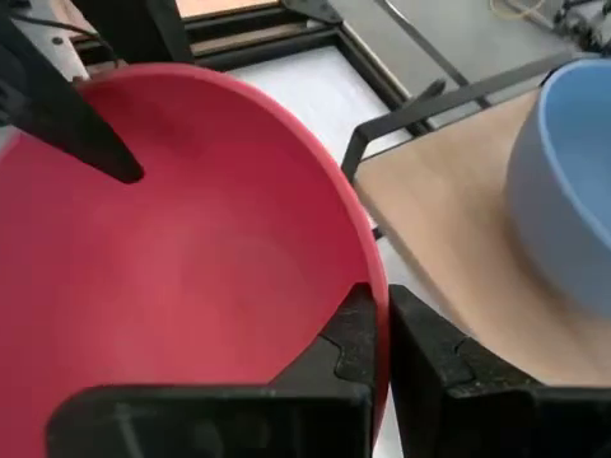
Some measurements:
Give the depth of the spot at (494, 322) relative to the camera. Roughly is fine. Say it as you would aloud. Twenty centimetres.
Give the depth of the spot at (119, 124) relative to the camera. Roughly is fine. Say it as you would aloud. Fourteen centimetres.
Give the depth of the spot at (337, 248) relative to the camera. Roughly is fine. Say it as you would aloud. Thirteen centimetres.
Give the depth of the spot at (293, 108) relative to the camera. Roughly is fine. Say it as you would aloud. Forty-six centimetres.
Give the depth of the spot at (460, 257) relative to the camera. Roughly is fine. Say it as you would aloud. Twenty-two centimetres.
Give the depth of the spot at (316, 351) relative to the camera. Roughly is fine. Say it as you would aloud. Seven centimetres.
